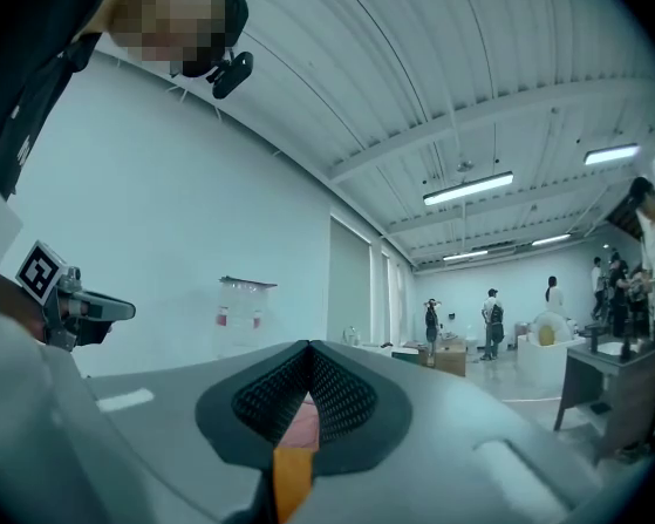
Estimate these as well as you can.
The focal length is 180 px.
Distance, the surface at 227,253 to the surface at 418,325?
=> About 4.62 metres
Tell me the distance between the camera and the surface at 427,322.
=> About 4.03 metres
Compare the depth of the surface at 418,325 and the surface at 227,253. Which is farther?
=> The surface at 418,325
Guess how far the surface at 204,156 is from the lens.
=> About 1.05 metres
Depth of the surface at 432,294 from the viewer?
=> About 4.18 metres
